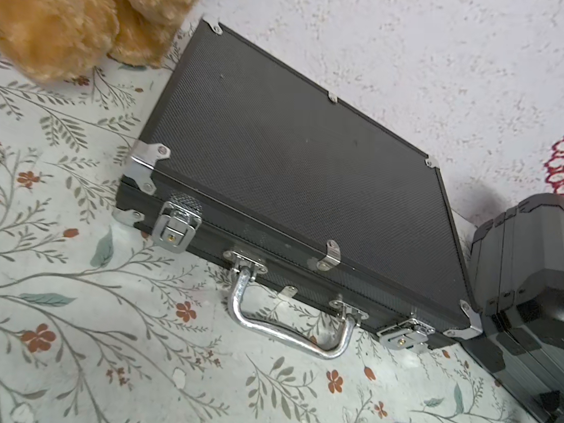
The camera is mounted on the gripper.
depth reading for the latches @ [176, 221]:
0.22 m
